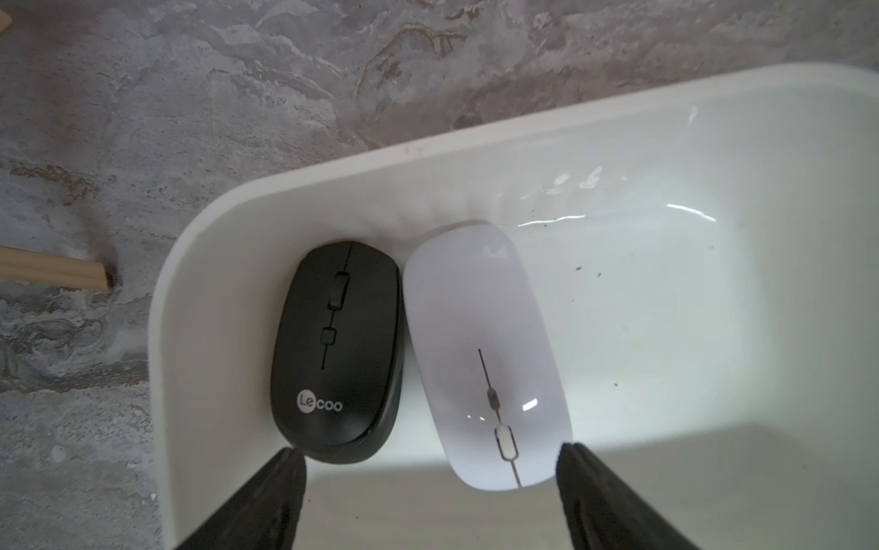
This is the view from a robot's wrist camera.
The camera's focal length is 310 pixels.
- How should I move — left/right, up/down — so the gripper aims at the white mouse seen at column 480, row 340? Reply in plain English.
- It needs 0.8 inches right and 0.4 inches up.
- Estimate how much forward motion is left before the fingertips draw level with the white mouse seen at column 480, row 340. Reply in plain English.
- Around 1.6 inches forward.
- Quick one: gripper-relative move to the black mouse seen at column 337, row 363, all three components? Reply in plain English.
- You'd move 1.5 inches left, 0.1 inches up and 1.5 inches forward.
